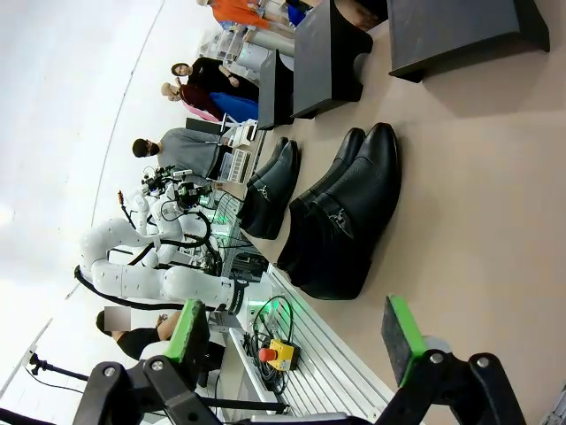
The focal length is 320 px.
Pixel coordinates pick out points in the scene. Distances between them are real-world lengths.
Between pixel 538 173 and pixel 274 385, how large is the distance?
94.3 centimetres

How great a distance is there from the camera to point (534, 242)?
225mm

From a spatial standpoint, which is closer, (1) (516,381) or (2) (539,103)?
(1) (516,381)

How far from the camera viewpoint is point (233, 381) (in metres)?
1.14

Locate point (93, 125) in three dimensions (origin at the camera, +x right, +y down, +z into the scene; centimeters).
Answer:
(-269.0, -129.3, 376.4)

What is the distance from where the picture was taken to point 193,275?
1.01m

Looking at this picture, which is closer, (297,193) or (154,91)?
(297,193)

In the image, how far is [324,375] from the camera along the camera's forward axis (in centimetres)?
70.5

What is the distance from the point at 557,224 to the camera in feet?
0.67

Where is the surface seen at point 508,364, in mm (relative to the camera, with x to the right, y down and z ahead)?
(196, 129, 215)

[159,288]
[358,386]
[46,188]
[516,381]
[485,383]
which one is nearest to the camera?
[485,383]

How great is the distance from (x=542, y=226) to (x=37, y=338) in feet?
12.06

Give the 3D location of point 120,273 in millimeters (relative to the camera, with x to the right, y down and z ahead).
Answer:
(-547, 179, 949)

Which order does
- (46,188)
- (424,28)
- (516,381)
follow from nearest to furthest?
1. (516,381)
2. (424,28)
3. (46,188)

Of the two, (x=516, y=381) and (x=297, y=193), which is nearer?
(x=516, y=381)

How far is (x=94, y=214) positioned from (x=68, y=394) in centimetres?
262.7

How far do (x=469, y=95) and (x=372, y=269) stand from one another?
0.27 metres

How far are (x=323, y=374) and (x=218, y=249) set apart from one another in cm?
161.0

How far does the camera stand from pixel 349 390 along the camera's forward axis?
600mm

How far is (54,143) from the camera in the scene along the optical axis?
11.741ft

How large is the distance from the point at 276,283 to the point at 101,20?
189.05 inches

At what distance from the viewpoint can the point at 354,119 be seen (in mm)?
599

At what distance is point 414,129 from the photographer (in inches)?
16.69
